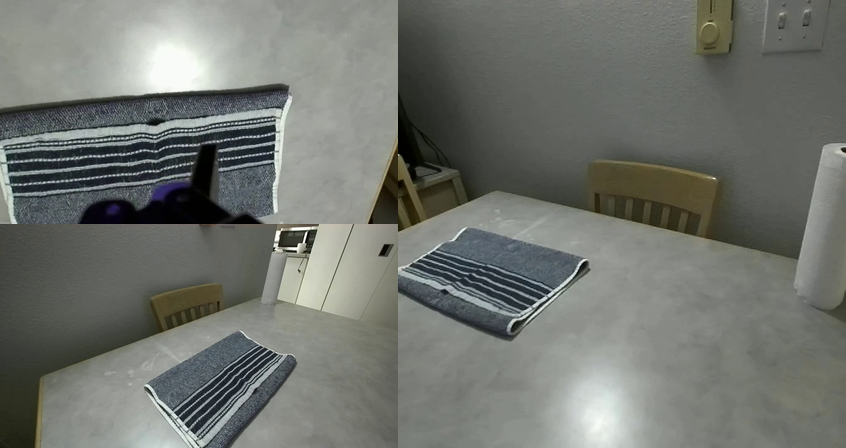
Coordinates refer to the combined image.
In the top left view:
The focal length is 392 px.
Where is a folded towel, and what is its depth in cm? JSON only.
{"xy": [130, 159], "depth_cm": 57.4}
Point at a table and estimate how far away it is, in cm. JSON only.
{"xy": [50, 27], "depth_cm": 46.6}
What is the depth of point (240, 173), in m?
0.65
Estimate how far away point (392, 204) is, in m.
1.36
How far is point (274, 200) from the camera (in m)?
0.71
